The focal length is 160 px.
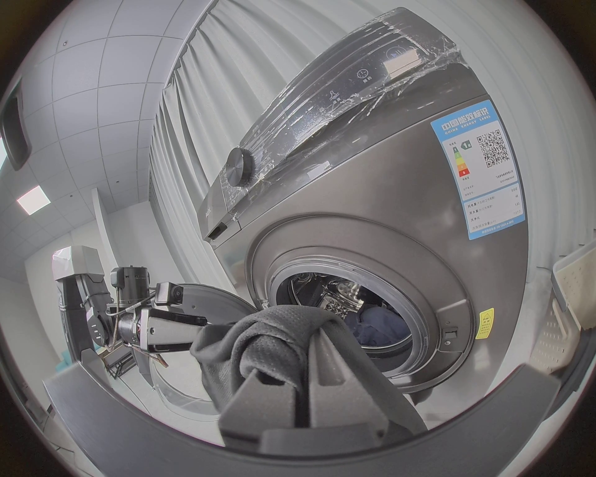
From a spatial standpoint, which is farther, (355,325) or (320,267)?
(355,325)

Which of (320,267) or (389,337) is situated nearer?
(320,267)

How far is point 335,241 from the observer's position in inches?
8.04

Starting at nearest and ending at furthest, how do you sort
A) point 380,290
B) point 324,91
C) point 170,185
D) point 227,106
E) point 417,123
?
point 417,123
point 324,91
point 380,290
point 227,106
point 170,185

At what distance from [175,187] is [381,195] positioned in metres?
1.849

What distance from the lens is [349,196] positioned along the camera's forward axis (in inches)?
6.42

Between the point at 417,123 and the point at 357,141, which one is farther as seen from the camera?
the point at 357,141

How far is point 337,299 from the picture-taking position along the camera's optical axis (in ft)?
2.107

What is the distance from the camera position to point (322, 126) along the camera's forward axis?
0.138 m

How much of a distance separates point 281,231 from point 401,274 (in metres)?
0.178

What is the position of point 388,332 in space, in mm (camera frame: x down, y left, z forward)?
(252, -241, 357)

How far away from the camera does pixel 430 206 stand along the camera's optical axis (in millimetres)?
120

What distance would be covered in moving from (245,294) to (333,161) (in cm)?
40.7

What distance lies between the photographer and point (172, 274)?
3.040 m

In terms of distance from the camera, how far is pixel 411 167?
11.7 centimetres

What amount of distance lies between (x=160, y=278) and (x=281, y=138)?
4146mm

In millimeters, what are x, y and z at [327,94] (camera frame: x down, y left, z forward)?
(-141, -28, 125)

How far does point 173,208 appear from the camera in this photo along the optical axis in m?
1.556

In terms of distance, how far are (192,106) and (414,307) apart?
1.816 metres

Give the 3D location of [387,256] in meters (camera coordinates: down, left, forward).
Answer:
(0.022, -0.103, 0.171)

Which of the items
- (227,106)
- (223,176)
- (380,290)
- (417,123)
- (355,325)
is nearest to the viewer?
(417,123)

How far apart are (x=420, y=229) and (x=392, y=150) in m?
0.080

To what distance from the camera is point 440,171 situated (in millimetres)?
104
